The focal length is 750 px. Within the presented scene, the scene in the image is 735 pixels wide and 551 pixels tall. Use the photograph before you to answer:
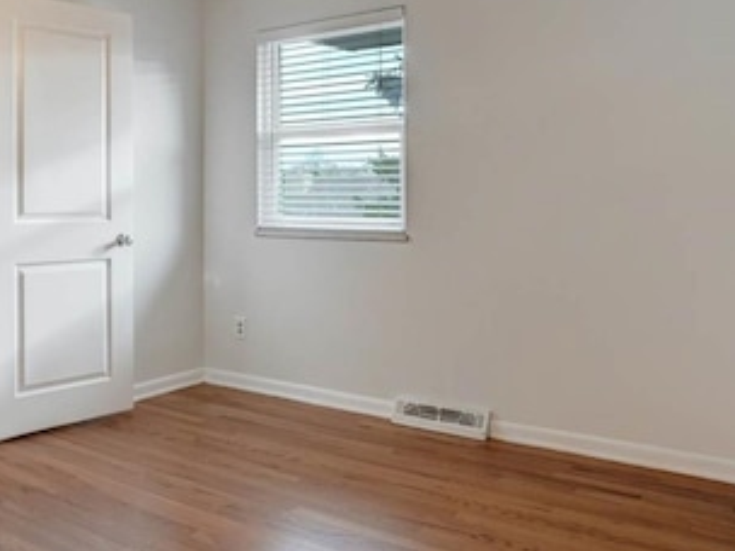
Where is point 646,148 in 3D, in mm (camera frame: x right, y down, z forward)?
(1140, -546, 3393)

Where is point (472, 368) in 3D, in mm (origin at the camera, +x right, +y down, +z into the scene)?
(476, 434, 3839)

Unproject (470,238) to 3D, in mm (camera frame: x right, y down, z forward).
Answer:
(471, -191, 3782)

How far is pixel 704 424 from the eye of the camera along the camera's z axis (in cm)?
339

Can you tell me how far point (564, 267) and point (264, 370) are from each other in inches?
70.9

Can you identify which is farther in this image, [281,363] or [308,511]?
[281,363]

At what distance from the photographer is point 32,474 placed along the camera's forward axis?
2.97m

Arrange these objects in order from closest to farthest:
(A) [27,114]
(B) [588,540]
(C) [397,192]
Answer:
1. (B) [588,540]
2. (A) [27,114]
3. (C) [397,192]

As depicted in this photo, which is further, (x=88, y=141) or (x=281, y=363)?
(x=281, y=363)

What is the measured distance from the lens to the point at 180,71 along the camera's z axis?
434 cm

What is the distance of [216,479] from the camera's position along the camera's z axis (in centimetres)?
306

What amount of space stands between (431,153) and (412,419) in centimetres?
132

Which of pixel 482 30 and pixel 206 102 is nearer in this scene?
pixel 482 30

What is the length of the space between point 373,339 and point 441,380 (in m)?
0.41

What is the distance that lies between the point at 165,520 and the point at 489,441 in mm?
1685

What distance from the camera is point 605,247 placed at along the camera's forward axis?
11.5 feet

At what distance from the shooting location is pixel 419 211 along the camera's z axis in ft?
12.8

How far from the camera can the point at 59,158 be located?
3482 mm

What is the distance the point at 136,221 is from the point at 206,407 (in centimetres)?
110

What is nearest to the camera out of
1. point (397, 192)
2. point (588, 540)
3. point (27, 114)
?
point (588, 540)

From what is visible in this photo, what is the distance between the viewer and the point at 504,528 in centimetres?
278

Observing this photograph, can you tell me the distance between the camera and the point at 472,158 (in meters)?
3.74

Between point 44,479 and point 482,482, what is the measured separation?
1.75m
